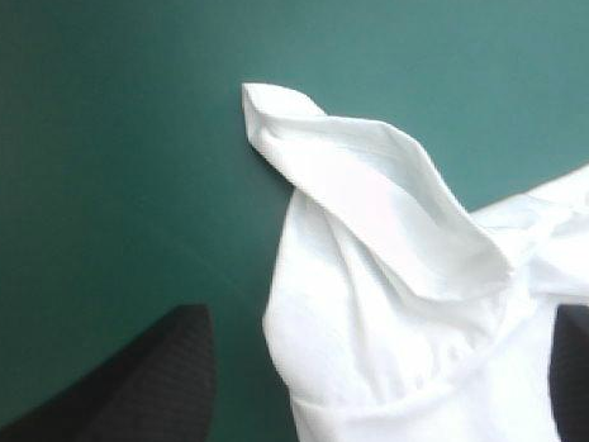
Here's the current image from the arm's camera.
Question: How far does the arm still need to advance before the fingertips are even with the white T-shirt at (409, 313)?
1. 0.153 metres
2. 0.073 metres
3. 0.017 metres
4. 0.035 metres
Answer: 1

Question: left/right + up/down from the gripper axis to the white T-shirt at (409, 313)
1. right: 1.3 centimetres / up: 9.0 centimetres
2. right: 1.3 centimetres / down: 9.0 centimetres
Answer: 2

